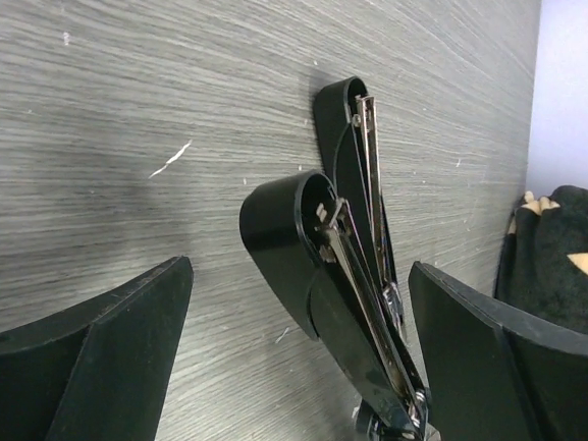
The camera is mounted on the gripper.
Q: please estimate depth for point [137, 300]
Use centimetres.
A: 10.2 centimetres
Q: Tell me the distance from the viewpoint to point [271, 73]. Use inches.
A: 8.3 inches
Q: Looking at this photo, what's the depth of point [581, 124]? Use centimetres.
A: 64.7 centimetres
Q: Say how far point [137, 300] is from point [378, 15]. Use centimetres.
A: 26.4 centimetres
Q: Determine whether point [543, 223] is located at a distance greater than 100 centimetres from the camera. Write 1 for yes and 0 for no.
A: 0
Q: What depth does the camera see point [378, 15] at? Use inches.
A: 11.1 inches
